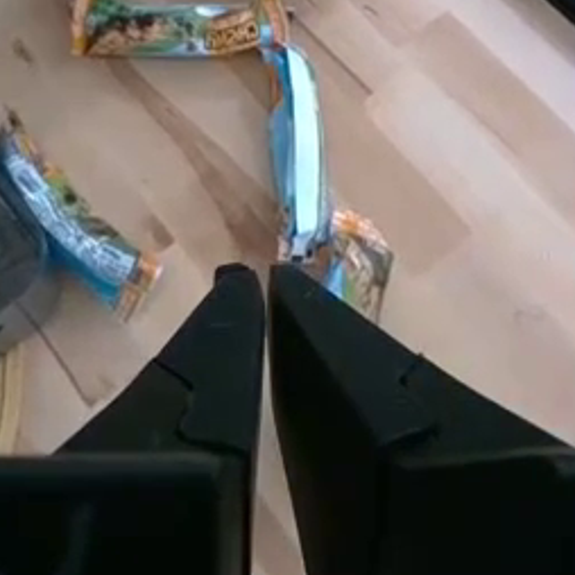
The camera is fifteen inches above the work surface.
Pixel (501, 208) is zero inches above the work surface.
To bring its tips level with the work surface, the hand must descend eleven inches.
